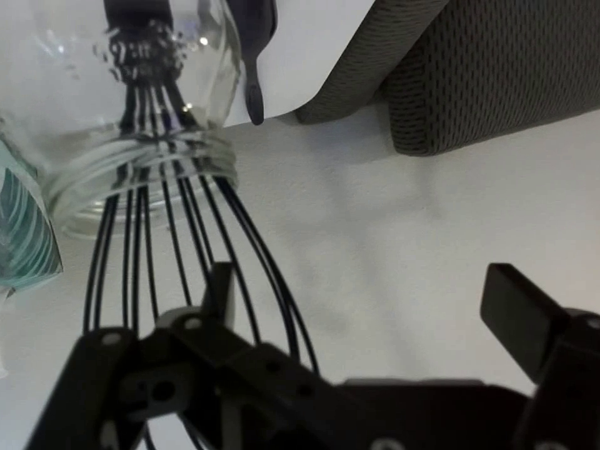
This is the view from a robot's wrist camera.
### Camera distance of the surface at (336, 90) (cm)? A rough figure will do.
68 cm

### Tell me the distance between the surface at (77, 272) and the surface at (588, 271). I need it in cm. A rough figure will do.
91 cm

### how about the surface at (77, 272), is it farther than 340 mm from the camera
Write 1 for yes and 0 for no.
1

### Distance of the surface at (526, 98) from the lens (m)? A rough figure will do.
0.70 m

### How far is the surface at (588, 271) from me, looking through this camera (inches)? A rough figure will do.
36 in

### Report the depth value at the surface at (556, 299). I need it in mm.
882 mm

